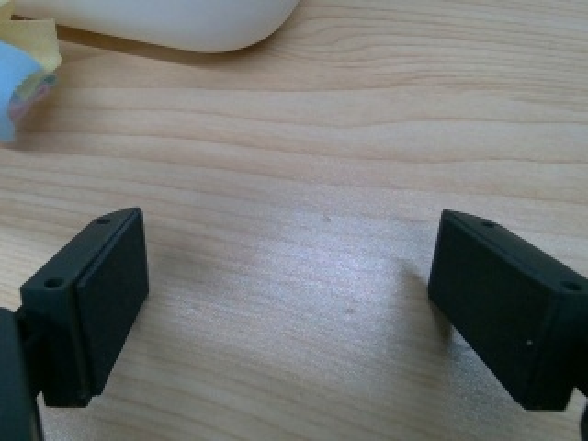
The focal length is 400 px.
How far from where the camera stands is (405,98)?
13.8 cm

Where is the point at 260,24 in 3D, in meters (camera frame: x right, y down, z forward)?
(-0.011, -0.063, 0.128)

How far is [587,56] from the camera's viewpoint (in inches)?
6.10

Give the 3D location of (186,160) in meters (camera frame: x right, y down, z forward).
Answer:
(-0.033, -0.018, 0.119)

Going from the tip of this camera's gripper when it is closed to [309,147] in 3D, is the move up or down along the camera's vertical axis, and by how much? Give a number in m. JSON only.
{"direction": "up", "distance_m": 0.029}

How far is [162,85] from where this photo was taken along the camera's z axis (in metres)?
0.132

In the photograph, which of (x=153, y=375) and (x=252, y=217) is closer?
(x=153, y=375)

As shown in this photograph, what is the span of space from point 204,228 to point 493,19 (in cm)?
14.0

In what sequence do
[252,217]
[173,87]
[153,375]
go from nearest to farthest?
[153,375] < [252,217] < [173,87]

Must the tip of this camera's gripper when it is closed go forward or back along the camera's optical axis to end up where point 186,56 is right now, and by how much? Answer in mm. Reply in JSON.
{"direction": "forward", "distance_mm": 27}

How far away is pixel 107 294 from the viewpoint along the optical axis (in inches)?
2.71

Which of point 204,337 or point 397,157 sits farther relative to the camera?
point 397,157

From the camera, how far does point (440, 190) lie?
12.1 centimetres

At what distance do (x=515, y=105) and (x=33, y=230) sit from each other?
15.6 centimetres

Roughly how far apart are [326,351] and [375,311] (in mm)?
16

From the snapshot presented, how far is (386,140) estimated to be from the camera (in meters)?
0.129

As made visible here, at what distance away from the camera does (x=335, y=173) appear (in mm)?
121

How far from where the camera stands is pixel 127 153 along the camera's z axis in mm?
119

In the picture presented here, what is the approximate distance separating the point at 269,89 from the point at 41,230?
83 millimetres

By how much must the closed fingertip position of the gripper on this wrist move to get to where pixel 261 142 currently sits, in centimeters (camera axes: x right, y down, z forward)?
(-0.8, -3.1, 1.2)

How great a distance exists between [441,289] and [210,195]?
65mm

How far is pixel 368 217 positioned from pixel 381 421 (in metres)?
0.052

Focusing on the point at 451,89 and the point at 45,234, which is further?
the point at 451,89

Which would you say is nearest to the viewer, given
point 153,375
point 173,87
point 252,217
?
point 153,375

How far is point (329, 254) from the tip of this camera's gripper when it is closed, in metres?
0.012

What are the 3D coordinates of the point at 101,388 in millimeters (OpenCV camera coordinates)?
(-33, 29, 65)

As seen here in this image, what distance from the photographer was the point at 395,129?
131mm
